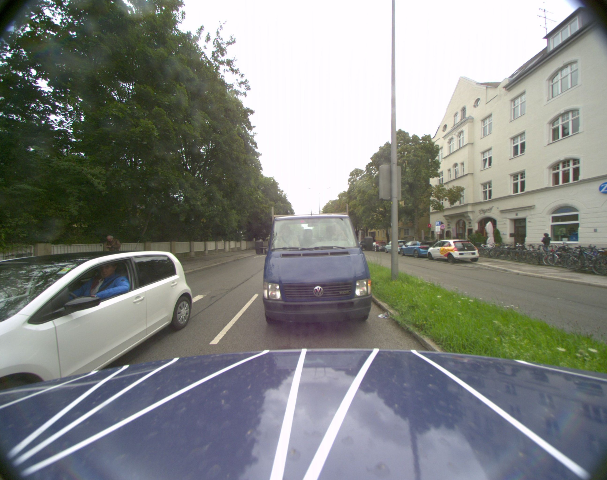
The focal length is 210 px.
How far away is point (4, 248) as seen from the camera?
7417 mm

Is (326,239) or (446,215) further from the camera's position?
(446,215)

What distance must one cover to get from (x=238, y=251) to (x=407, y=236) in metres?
31.8

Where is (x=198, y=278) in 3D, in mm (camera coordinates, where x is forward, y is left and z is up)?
(10389, 5170, -1741)

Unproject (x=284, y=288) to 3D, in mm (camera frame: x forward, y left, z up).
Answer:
(3252, 306, -708)

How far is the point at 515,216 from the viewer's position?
1989 cm

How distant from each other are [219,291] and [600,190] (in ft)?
78.6

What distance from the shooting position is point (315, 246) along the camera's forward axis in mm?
5212

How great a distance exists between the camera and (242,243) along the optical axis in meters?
35.8

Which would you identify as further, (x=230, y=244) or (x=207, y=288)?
(x=230, y=244)

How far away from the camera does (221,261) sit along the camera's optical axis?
17.8m

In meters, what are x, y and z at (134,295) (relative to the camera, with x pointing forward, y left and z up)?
(2.80, 2.23, -0.70)

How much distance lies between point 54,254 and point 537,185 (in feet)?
105

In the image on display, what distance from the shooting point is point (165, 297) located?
3.47 metres

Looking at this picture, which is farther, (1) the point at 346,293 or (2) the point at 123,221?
(2) the point at 123,221

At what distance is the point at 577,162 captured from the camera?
15.6 metres

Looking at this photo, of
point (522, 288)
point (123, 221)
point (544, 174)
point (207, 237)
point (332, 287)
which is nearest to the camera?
point (332, 287)

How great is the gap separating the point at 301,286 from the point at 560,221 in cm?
2431

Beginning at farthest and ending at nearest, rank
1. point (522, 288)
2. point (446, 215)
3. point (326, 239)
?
point (446, 215), point (522, 288), point (326, 239)

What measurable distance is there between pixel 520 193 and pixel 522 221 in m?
2.98

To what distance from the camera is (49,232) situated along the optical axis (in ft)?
28.7

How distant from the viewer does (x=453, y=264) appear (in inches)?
548

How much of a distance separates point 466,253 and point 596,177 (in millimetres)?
10598
